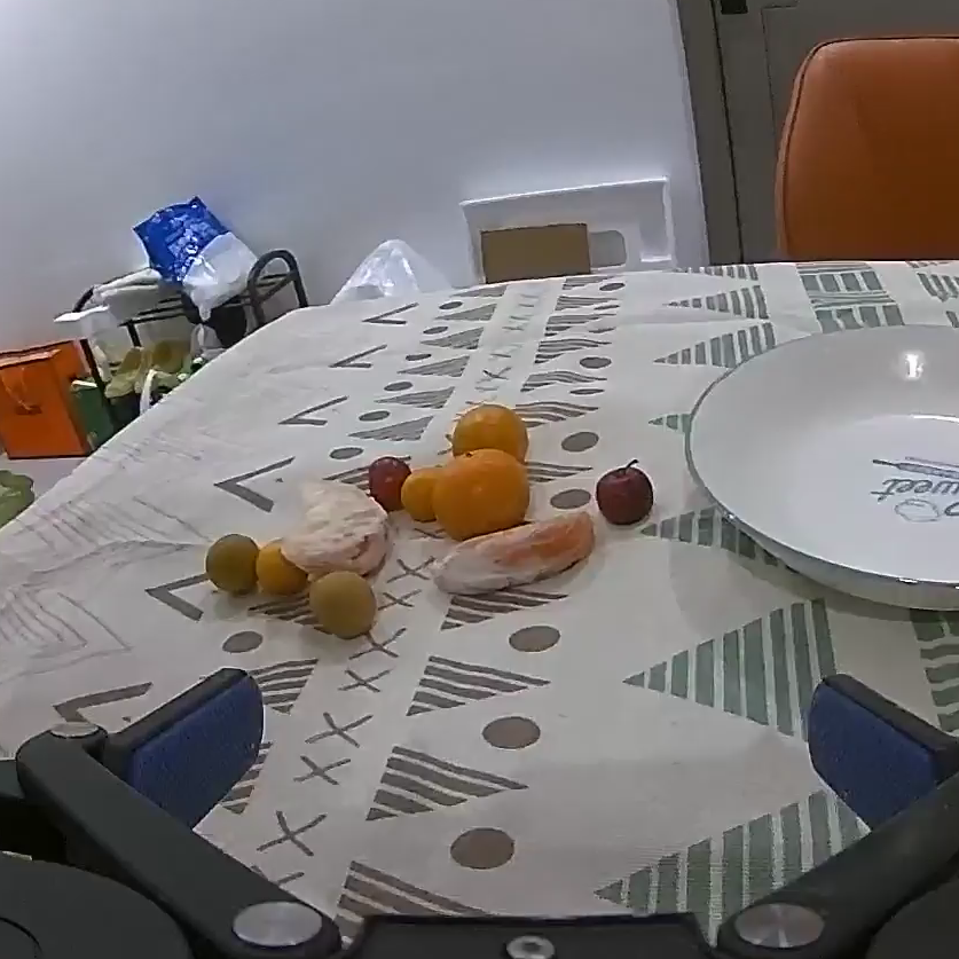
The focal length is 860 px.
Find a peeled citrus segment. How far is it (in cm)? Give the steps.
Location: (528, 551)
Endpoints: (435, 579), (594, 533)
Size in pixels = √((594 - 435)² + (579 - 533)²) = 166 px
Real size ≈ 6.7 cm
Distance from the camera = focal length × real size / size in pixels = 860 × 6.7 / 166 = 34.7 cm
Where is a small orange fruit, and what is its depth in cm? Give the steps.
Location: (484, 489)
Endpoints: (435, 504), (528, 480)
Size in pixels = √((528 - 435)² + (504 - 480)²) = 96 px
Real size ≈ 4.2 cm
Distance from the camera = focal length × real size / size in pixels = 860 × 4.2 / 96 = 37.6 cm
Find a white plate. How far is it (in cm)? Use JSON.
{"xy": [904, 464], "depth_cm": 35.9}
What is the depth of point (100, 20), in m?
1.813
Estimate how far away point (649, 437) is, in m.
0.421
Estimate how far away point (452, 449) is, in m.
0.416
